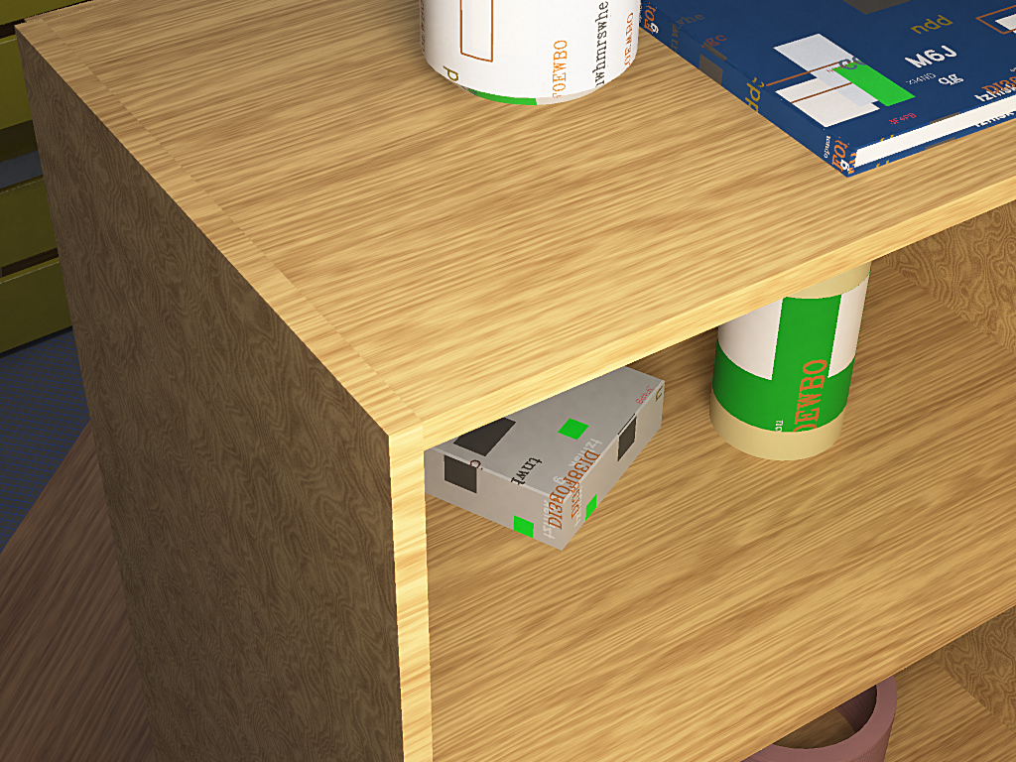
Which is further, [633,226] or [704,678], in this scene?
[704,678]

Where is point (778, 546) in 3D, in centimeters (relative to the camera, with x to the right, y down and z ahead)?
(10.1, 6.2, 64.0)

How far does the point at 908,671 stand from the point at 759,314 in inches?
11.52

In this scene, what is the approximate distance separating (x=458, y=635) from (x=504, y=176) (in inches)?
7.80

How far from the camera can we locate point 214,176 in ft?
1.54

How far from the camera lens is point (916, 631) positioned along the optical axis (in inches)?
23.92

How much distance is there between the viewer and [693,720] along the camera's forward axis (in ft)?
1.89

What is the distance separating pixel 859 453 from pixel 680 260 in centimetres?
26.4

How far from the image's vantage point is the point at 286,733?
556 millimetres

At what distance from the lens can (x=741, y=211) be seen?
0.46 meters

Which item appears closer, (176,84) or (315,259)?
(315,259)

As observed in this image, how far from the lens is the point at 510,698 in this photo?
58.3 centimetres

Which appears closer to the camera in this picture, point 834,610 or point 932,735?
point 834,610

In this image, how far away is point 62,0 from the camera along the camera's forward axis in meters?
2.11

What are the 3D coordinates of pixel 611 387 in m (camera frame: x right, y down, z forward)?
(0.040, 0.003, 0.670)

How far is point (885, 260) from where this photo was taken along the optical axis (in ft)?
2.56

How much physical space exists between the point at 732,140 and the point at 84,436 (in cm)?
89.8
